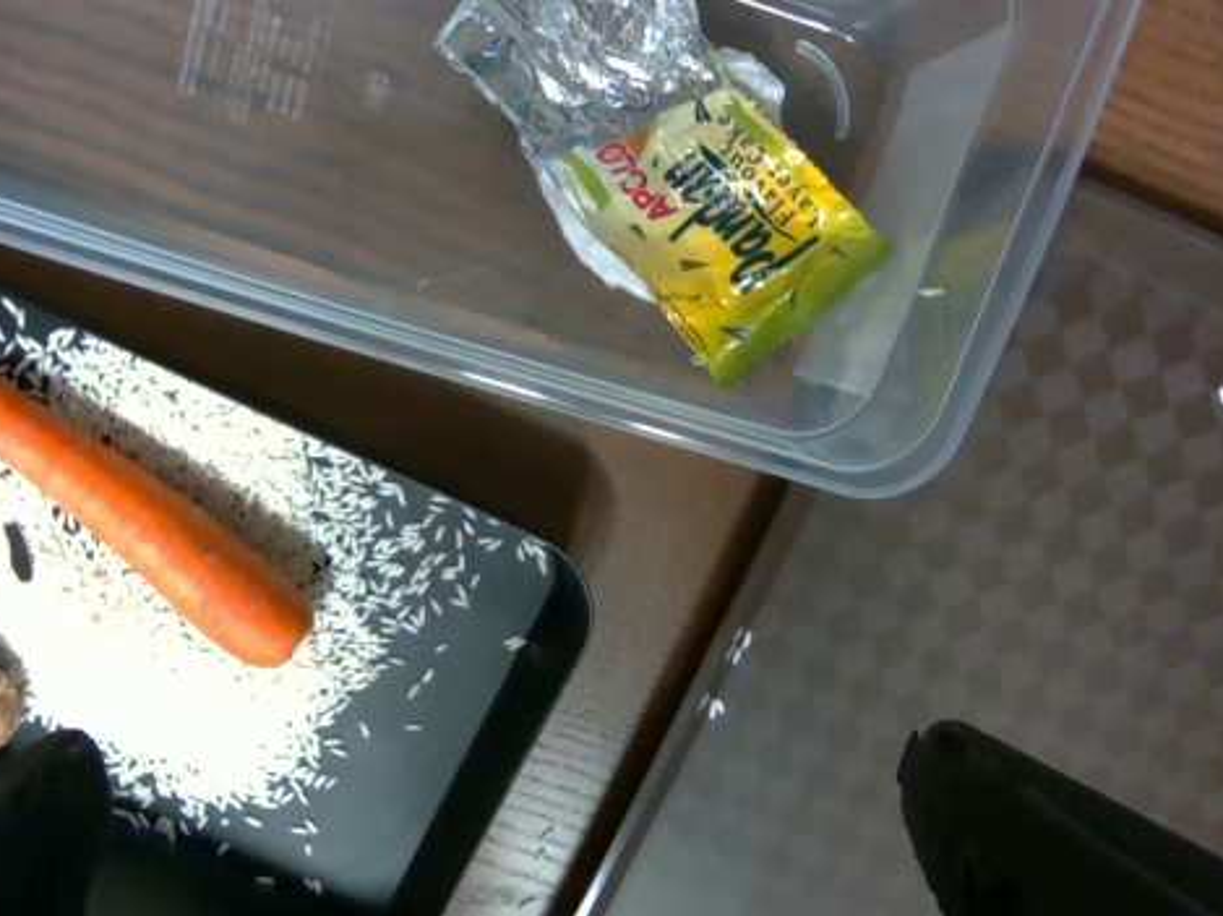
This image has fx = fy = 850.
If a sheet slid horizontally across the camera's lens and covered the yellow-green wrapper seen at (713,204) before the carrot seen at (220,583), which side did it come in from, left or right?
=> Right
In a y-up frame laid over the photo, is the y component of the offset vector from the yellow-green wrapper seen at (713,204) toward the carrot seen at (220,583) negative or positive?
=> Negative
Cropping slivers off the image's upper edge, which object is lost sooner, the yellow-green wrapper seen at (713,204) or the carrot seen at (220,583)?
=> The yellow-green wrapper
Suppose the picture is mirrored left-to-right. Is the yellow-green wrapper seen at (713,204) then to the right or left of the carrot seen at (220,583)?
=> Left
